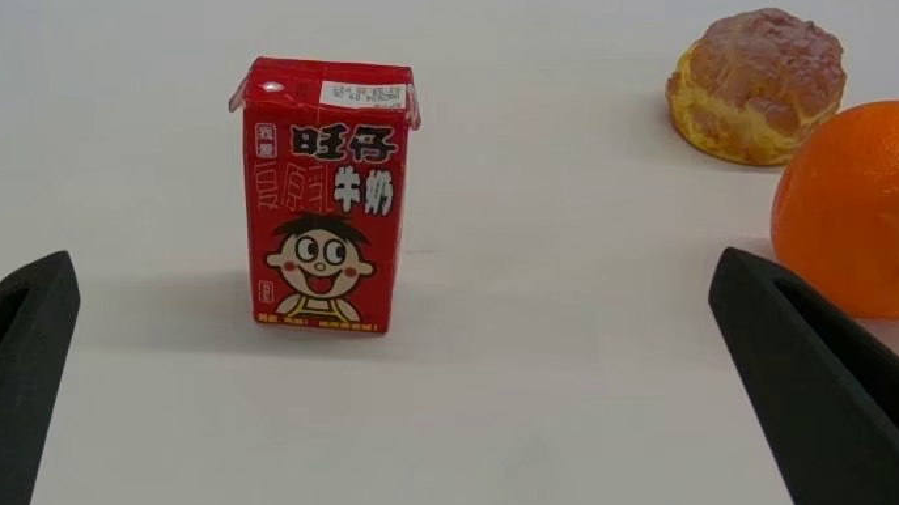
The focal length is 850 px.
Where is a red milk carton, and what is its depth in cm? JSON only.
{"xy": [333, 115], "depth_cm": 24.3}
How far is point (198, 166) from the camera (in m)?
0.38
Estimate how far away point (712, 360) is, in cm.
29.3
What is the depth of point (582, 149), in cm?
40.0
